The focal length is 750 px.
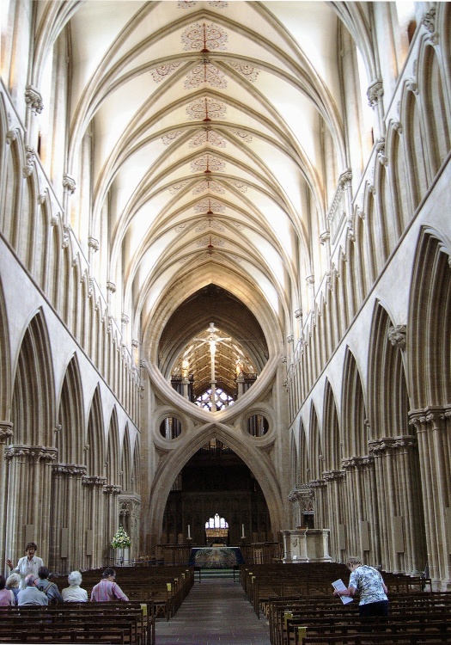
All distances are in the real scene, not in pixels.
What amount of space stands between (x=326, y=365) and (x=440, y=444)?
12364 millimetres

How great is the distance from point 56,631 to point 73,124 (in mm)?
17775

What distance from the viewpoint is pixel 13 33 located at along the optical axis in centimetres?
1702

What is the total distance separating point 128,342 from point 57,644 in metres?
30.3

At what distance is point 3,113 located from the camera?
51.7 feet

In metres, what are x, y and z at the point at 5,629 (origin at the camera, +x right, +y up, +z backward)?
(-2.22, -3.10, -7.61)

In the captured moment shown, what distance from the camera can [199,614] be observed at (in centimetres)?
1739

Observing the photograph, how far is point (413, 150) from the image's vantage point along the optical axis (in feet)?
51.8

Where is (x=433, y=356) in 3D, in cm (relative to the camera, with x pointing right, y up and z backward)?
(426, -70, -1547)

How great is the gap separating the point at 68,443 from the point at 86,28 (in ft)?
40.9

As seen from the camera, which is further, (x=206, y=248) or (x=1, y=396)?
(x=206, y=248)

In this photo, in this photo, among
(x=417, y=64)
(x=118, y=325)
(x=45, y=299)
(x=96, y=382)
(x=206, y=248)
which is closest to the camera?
(x=417, y=64)

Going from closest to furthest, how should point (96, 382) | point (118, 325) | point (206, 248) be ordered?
point (96, 382) → point (118, 325) → point (206, 248)

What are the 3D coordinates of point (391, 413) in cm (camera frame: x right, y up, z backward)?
(429, -234, -1953)

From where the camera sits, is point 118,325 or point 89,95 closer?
point 89,95

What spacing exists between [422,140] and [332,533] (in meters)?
16.8

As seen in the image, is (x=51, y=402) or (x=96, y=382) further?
(x=96, y=382)

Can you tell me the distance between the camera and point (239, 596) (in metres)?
23.1

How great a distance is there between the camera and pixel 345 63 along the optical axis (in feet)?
74.4

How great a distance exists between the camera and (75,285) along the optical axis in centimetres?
2378

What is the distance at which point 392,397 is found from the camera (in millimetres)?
19453

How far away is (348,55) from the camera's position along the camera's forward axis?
2248cm

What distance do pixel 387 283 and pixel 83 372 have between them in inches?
436
